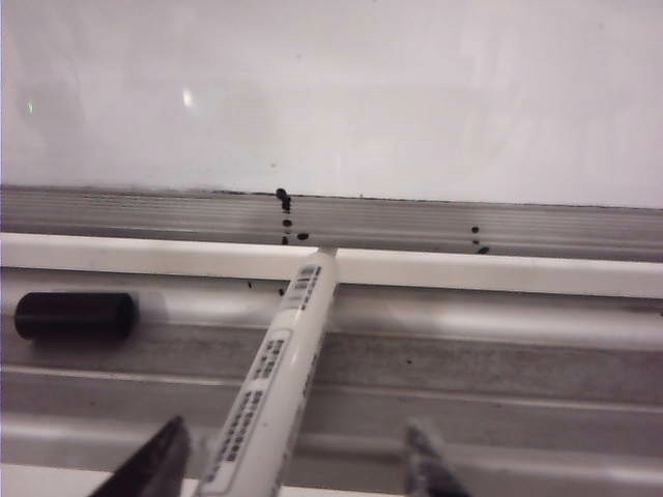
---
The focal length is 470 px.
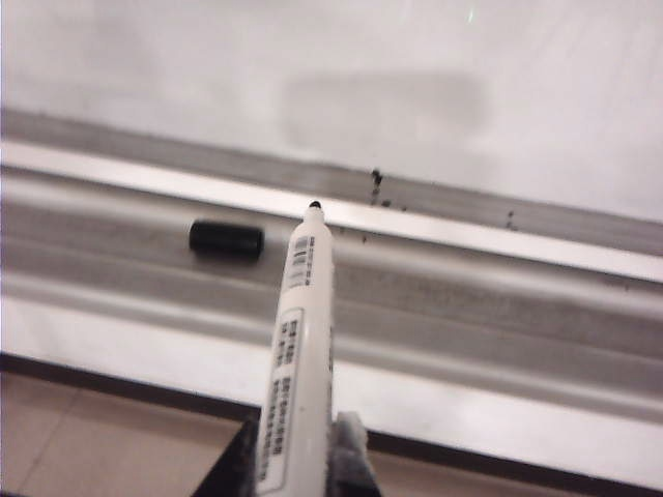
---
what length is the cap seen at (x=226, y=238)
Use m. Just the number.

0.034

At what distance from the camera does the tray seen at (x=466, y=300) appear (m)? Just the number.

0.215

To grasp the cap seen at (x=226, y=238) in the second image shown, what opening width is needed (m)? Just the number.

0.019

